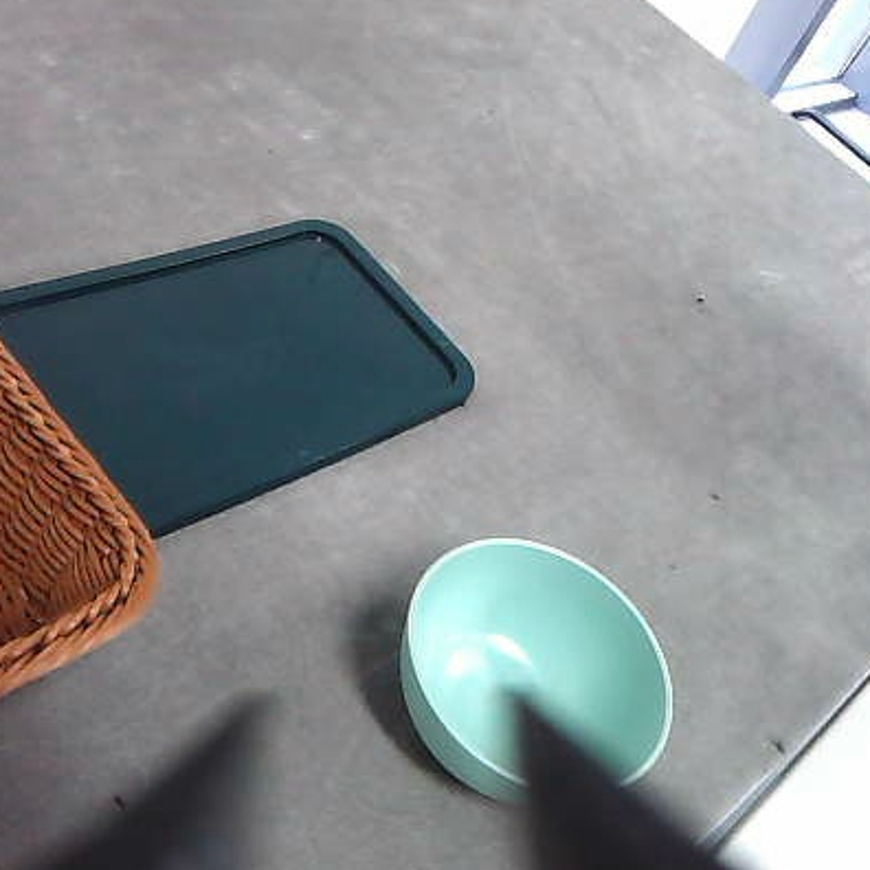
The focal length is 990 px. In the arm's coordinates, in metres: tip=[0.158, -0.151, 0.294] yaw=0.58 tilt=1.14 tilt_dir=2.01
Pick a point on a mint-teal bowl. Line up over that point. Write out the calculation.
Mint-teal bowl: at (534, 664)
Where the gripper would land: below the picture
Offset right in the picture ~ 0.145 m
Offset up in the picture ~ 0.196 m
Picture right, in the arm's axes = (cos(yaw), sin(yaw)) = (cos(0.58), sin(0.58)) = (0.836, 0.548)
Picture up, in the arm's axes = (-sin(yaw), cos(yaw)) = (-0.548, 0.836)
Move = offset right * picture right + offset up * picture up = 0.145 * (0.836, 0.548) + 0.196 * (-0.548, 0.836) = (0.014, 0.243) m
New position = tip + move = (0.158, -0.151) + (0.014, 0.243) = (0.172, 0.092) m
Length of the move = sqrt(0.014**2 + 0.243**2) = 0.243 m
Lined up already (within 0.02 m)? 0.243 >= 0.02, so no
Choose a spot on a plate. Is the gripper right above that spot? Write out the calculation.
Plate: at (220, 367)
Where the gripper would land: below the picture
Offset right in the picture ~ -0.021 m
Offset up in the picture ~ 0.349 m
Picture right, in the arm's axes = (cos(yaw), sin(yaw)) = (cos(0.58), sin(0.58)) = (0.836, 0.548)
Picture up, in the arm's axes = (-sin(yaw), cos(yaw)) = (-0.548, 0.836)
Move = offset right * picture right + offset up * picture up = -0.021 * (0.836, 0.548) + 0.349 * (-0.548, 0.836) = (-0.209, 0.280) m
New position = tip + move = (0.158, -0.151) + (-0.209, 0.280) = (-0.051, 0.129) m
Length of the move = sqrt((-0.209)**2 + 0.280**2) = 0.349 m
Lined up (within 0.02 m)? 0.349 >= 0.02, so no
